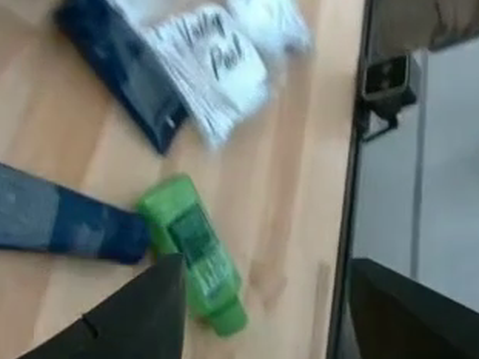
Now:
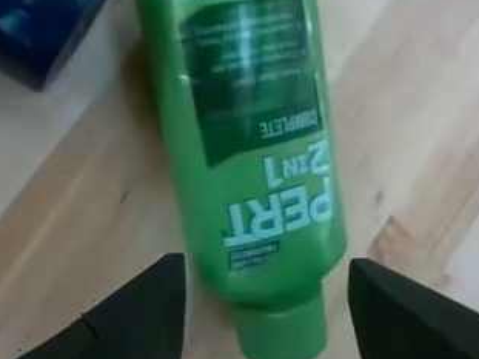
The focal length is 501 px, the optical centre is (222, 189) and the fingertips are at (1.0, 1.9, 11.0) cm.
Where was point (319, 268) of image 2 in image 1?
[233, 292]
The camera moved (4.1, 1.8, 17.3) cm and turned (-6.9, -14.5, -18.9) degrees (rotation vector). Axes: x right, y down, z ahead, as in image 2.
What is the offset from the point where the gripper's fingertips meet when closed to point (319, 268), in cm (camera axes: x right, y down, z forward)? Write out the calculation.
Match in image 1: (233, 292)
Lens distortion: small, but the parallax is too slight for a reliable depth
Depth by eye ≈ 10.8 cm
Right of the camera = (x − centre x) × depth ÷ focal length = (319 − 222) × 10.8 ÷ 501 = 2.1 cm
Down from the camera = (y − centre y) × depth ÷ focal length = (268 − 189) × 10.8 ÷ 501 = 1.7 cm
Offset = (right, down, depth) − fingertips = (2.1, 1.7, 10.8) − (1.0, 1.9, 11.0) = (1.1, -0.2, -0.2) cm
Would closing now pinch that exact spot? yes
